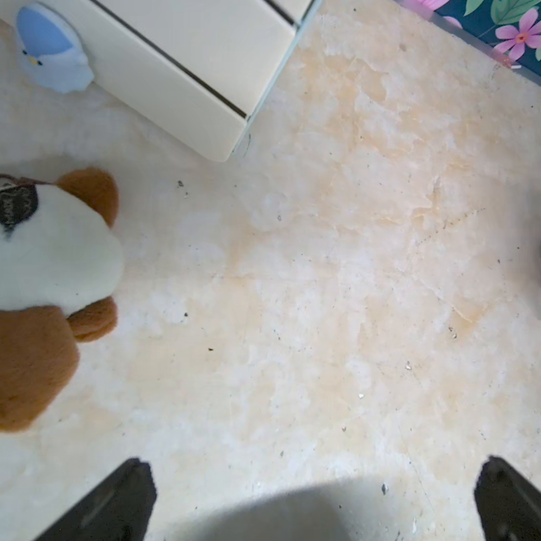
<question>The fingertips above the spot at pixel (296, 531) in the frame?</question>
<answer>yes</answer>
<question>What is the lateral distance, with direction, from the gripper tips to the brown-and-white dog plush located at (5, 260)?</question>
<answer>left 11.9 centimetres</answer>
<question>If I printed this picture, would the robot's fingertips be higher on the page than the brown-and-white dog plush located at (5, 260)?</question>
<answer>no</answer>
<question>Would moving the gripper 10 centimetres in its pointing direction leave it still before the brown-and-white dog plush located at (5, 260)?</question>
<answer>no</answer>
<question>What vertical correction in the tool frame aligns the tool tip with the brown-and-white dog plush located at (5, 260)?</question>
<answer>up 3.4 centimetres</answer>
